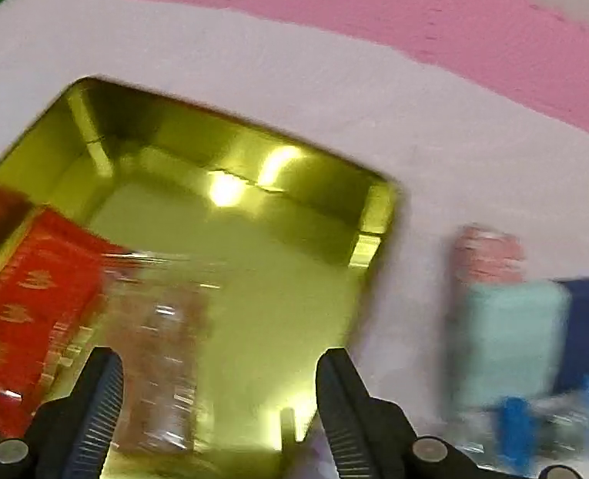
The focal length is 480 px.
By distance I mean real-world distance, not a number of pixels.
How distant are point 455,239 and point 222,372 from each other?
132 millimetres

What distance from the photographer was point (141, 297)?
0.196 meters

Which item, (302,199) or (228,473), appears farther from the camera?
(302,199)

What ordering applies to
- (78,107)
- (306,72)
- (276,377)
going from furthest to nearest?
(306,72) → (78,107) → (276,377)

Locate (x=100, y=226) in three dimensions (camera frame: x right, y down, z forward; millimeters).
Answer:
(-98, -7, 231)

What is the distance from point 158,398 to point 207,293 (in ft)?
0.192

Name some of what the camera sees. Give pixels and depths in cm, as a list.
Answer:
- gold tin box [298, 206]: 24.2 cm
- red packet [35, 308]: 19.5 cm
- pink packet [490, 254]: 21.0 cm

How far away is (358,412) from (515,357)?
12.6cm

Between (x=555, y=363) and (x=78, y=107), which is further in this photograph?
(x=78, y=107)

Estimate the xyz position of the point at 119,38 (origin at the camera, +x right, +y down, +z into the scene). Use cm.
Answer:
(-12.2, -14.7, 30.9)

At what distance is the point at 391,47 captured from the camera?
1.024 ft

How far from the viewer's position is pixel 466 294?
18.8 cm

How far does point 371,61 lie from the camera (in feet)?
0.994

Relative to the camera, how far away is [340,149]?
10.40 inches

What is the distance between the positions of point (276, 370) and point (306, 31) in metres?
0.232

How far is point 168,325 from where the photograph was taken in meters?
0.187

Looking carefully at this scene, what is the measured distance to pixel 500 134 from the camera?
0.279 meters

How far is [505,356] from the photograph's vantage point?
18.5 cm
